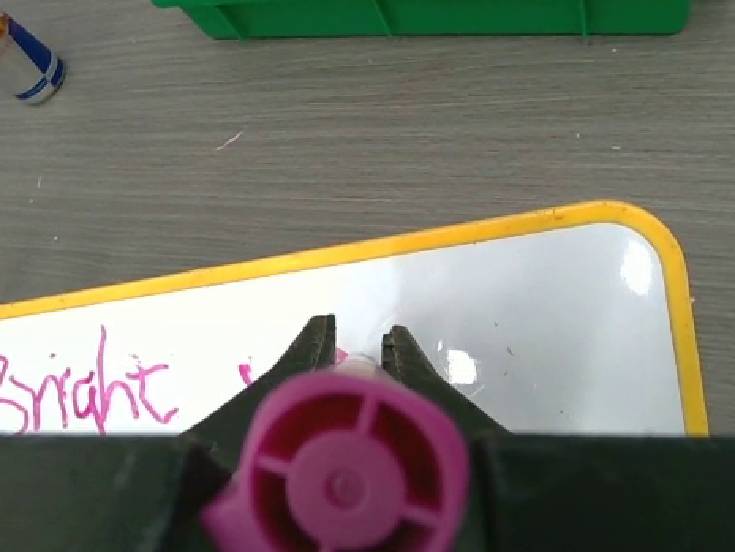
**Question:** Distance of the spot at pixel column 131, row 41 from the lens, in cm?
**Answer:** 52.4

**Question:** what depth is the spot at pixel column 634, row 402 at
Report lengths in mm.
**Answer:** 169

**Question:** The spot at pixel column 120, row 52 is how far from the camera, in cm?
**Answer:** 52.5

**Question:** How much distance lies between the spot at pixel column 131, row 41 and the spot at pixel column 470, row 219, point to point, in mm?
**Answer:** 361

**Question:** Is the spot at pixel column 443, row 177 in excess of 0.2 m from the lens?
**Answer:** Yes

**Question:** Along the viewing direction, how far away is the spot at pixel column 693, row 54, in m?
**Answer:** 0.323

